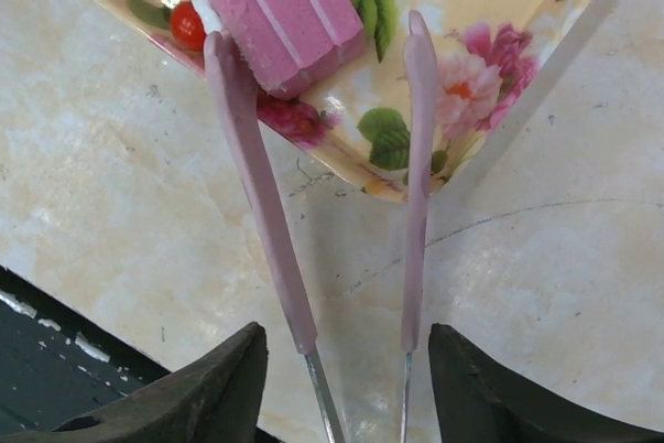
In the camera image, which side of the hand is the flower-patterned tray at <497, 35> on: right or left? Answer: Right
In the photo, is the flower-patterned tray at <497, 35> right or left of the pink cake slice? Answer: Right
